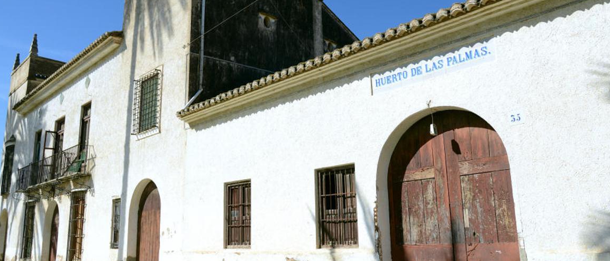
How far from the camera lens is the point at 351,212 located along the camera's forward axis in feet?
26.6

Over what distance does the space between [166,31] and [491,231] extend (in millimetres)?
9720

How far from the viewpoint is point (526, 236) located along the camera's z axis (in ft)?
19.7

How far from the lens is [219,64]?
41.4 ft

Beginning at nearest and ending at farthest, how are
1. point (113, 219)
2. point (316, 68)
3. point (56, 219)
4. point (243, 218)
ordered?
point (316, 68), point (243, 218), point (113, 219), point (56, 219)

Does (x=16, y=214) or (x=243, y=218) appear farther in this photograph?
(x=16, y=214)

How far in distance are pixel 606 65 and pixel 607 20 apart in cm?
50

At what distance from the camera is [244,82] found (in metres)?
13.0

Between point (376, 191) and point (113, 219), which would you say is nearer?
point (376, 191)

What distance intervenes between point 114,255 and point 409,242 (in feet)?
29.1

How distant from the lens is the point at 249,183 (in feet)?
32.8

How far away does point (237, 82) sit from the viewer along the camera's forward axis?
12.9 m

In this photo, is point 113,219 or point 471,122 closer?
point 471,122

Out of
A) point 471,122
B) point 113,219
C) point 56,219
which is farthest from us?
point 56,219

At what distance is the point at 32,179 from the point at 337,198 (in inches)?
597

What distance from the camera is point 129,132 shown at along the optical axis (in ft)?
45.4

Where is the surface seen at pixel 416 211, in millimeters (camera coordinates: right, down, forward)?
(1606, 1168, 7489)

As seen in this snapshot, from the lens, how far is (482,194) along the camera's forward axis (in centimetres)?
675

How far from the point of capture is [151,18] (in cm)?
1399

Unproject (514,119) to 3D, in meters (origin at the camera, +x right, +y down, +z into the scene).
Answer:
(2.51, -0.13, 6.25)

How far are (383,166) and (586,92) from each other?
2966 millimetres

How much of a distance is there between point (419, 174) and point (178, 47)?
7388mm

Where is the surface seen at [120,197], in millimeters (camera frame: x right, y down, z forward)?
(-4865, 1782, 13676)
